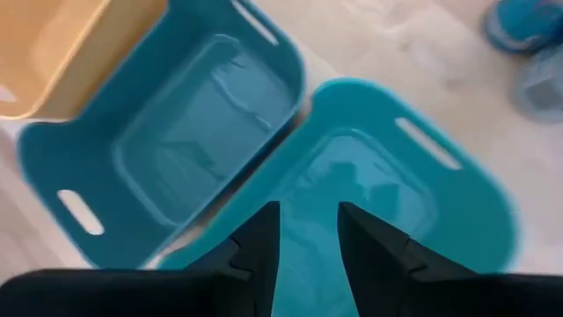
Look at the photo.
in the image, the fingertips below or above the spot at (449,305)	above
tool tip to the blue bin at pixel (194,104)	20 centimetres
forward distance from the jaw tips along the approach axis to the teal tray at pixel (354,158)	13 centimetres
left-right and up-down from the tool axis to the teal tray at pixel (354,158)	5 centimetres right, then 3 centimetres down
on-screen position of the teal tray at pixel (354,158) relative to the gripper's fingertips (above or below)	above
